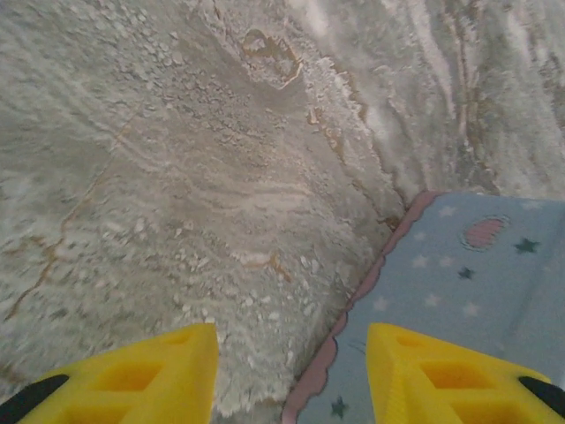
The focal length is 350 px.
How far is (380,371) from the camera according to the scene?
8.1 centimetres

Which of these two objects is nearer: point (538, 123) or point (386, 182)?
point (386, 182)

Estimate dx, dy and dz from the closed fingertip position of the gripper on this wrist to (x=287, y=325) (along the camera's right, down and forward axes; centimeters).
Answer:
(-0.1, 0.7, 3.6)

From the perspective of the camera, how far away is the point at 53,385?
6.1 centimetres

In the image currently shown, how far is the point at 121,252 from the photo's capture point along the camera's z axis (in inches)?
3.70

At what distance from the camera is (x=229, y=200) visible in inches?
4.33

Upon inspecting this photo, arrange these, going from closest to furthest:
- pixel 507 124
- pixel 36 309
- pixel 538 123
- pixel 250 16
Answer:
pixel 36 309, pixel 250 16, pixel 507 124, pixel 538 123

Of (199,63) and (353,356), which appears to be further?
(353,356)

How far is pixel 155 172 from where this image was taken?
9.7cm

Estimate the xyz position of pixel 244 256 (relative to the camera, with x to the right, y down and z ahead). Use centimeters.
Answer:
(-1.4, 1.5, 11.5)

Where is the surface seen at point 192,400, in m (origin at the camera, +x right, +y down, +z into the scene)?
(-0.020, 0.040, 0.073)

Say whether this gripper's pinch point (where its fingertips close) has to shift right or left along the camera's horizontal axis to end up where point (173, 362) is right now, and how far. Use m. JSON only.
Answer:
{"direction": "left", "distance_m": 0.024}

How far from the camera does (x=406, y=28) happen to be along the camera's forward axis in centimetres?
14.5

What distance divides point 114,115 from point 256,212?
50 millimetres

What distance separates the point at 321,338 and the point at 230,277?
2.00 inches

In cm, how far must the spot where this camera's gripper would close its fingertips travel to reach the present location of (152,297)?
4.2

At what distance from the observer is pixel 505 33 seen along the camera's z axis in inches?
7.45

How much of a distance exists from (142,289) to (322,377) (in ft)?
0.246

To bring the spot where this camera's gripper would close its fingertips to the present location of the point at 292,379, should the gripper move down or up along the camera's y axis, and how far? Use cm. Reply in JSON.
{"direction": "down", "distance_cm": 2.9}

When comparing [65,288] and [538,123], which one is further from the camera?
[538,123]

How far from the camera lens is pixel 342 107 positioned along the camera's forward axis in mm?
131

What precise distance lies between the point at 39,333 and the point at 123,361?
0.032 m

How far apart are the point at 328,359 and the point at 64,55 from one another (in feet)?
0.420

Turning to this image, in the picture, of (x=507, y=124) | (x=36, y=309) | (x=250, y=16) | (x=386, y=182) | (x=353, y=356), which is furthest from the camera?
(x=507, y=124)

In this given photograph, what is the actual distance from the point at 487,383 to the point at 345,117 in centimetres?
9.8

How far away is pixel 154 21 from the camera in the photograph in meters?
0.092

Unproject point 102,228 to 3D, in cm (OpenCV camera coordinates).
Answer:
(-4.9, 0.4, 9.1)
